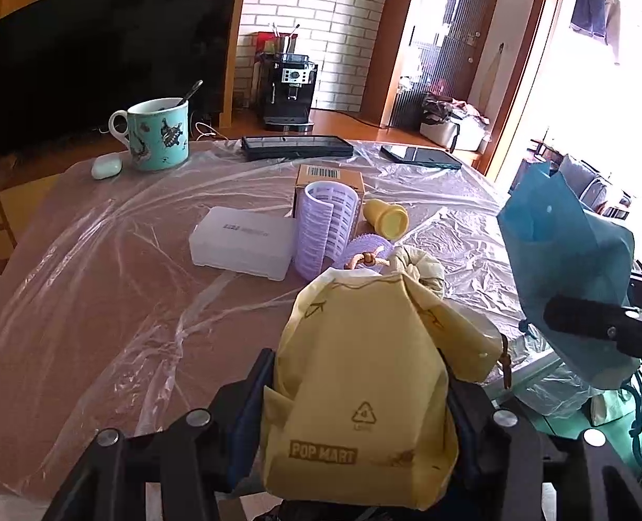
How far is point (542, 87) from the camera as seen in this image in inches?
52.84

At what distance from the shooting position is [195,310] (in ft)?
0.70

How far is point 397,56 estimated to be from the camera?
143.9cm

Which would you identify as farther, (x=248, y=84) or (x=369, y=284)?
(x=248, y=84)

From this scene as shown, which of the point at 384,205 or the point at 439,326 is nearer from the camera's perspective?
the point at 439,326

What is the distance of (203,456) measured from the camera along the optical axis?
0.205 feet

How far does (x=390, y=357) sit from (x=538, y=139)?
3.42m

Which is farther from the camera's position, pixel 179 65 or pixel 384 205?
pixel 179 65

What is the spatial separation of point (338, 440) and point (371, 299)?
0.04 m

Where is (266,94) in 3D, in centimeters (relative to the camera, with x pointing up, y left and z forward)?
(75.0, 25.9, 130.5)

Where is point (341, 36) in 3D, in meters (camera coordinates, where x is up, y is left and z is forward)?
(1.294, -0.088, 1.525)

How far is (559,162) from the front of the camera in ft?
7.38

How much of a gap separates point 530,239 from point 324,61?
1876 mm

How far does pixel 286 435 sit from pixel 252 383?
0.89 inches

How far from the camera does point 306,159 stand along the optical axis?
0.43 metres

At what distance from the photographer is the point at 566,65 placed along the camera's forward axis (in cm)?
180.3

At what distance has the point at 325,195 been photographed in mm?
236

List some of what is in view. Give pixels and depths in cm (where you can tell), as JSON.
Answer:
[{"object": "mug", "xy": [157, 136], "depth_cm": 34.1}, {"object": "yellow cap", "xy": [387, 217], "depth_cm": 29.5}, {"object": "desk", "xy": [65, 316]}, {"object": "clear box", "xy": [243, 243]}, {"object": "cardboard box", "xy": [329, 174]}, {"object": "yellow POP MART bag", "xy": [363, 389], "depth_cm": 7.1}]
